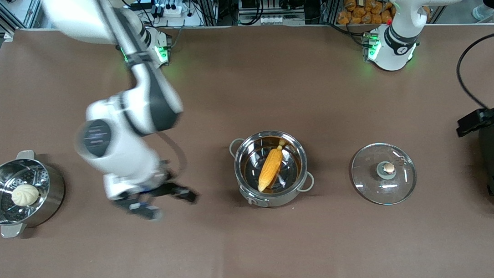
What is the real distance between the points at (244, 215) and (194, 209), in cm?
18.1
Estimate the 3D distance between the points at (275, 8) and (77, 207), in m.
1.77
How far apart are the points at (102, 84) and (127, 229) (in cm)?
63.9
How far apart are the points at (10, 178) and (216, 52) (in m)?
0.93
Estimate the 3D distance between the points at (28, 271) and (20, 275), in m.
0.03
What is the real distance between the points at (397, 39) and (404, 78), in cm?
18.0
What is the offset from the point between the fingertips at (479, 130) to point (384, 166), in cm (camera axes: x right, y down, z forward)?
-5.5, 8.2, 39.4
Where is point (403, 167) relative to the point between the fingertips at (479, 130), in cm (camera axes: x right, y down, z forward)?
3.7, 8.9, 44.6
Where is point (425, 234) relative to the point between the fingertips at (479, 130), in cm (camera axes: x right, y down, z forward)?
7.4, 31.7, 36.3
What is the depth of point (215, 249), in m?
1.02
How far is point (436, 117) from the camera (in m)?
1.18
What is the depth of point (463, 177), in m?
1.09
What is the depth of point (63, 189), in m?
1.11
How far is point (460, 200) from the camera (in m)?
1.06
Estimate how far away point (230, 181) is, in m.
1.11
